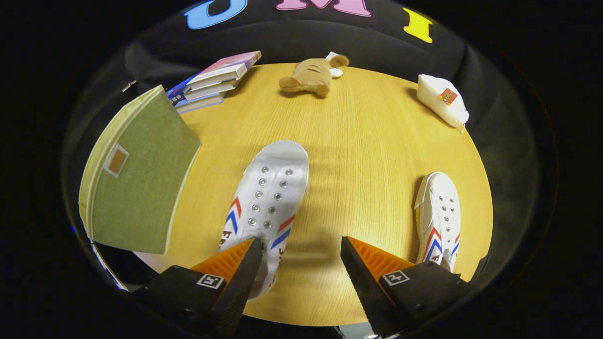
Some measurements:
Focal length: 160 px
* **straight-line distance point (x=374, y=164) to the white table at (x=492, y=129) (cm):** no white table visible
* **closer: point (x=270, y=133) or point (x=323, y=183):** point (x=323, y=183)
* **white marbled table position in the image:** not in the image
* **straight-line distance point (x=418, y=125) to the wooden table at (x=367, y=156) (cm):** 20.7
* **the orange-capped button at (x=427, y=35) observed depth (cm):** not in the image
